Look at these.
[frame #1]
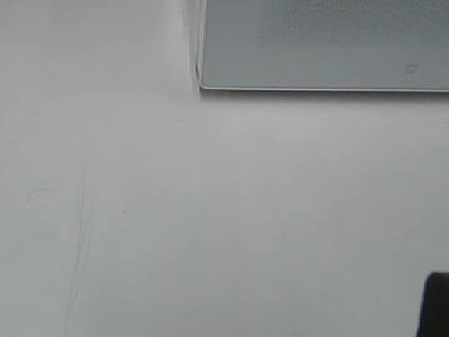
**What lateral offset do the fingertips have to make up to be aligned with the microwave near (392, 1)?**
My estimate is 6.5 inches to the right.

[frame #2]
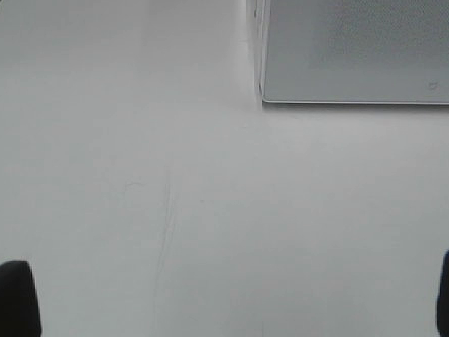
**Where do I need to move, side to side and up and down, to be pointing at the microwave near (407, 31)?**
6.1 inches to the right and 1.1 inches up, then it's aligned.

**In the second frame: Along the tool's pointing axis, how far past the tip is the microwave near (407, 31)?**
Estimated 14.6 inches.

